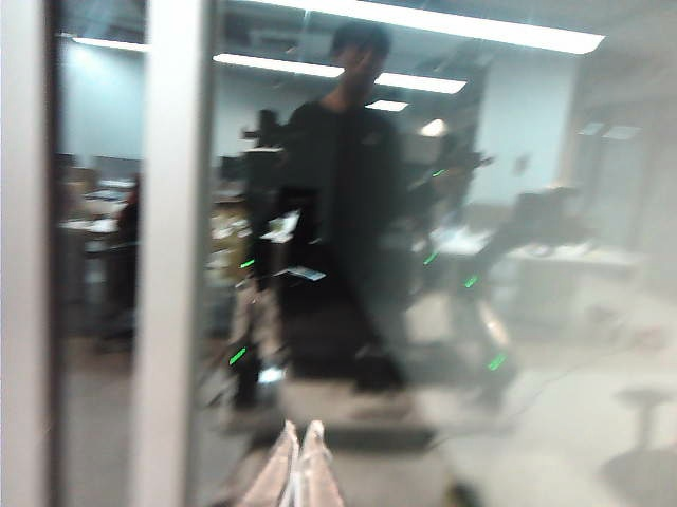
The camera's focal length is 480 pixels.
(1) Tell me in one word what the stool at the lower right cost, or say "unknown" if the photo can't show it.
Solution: Unknown
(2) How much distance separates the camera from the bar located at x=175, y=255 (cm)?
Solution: That's 38.2 centimetres.
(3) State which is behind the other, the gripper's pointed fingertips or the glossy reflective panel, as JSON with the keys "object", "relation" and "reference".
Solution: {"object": "glossy reflective panel", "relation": "behind", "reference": "gripper's pointed fingertips"}
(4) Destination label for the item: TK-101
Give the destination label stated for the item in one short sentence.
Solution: The destination label is TK-101.
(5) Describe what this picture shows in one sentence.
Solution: A blurry view past two pointed gripper fingertips shows a glossy panel with pale vertical frame bars, reflecting a person in dark clothing, dark equipment with green lights, and a room with desks and ceiling lights.
